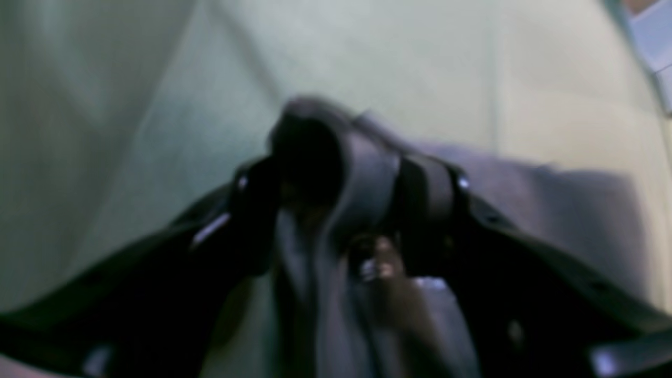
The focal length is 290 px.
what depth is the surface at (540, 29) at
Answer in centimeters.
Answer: Estimated at 32 centimeters.
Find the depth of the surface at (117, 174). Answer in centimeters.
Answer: That's 12 centimeters.
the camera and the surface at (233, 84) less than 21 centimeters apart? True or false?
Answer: True.
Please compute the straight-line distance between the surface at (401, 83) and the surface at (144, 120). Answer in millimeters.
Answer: It's about 166 millimeters.
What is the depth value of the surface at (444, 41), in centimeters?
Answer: It's 25 centimeters away.
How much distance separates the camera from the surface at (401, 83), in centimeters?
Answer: The surface at (401, 83) sits about 21 centimeters away.
